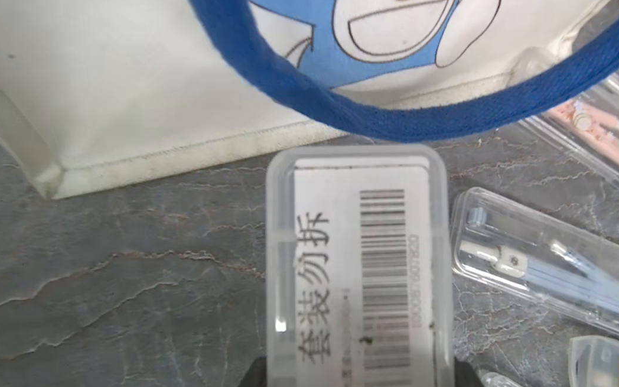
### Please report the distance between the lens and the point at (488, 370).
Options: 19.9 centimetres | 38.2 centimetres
19.9 centimetres

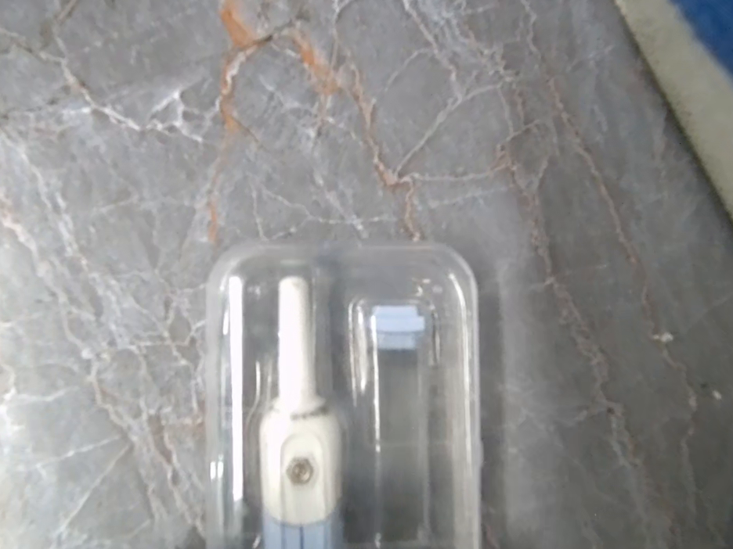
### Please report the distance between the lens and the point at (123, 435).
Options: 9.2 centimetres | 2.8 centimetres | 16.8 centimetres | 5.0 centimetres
9.2 centimetres

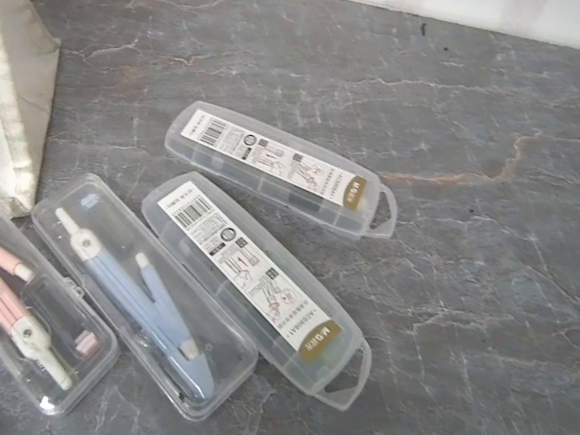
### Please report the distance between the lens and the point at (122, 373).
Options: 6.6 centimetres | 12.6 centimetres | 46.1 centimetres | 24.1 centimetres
24.1 centimetres

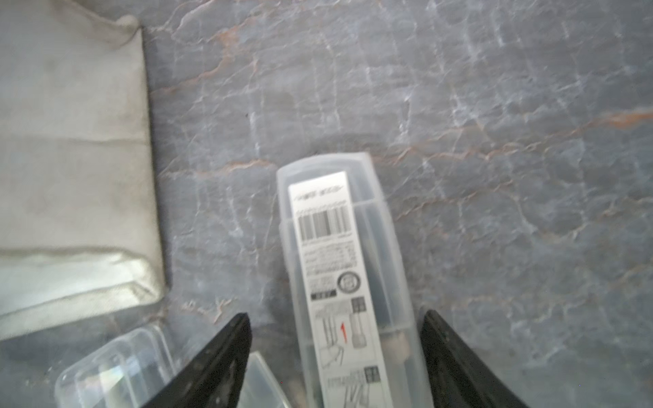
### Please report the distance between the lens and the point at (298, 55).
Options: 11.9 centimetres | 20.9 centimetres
11.9 centimetres

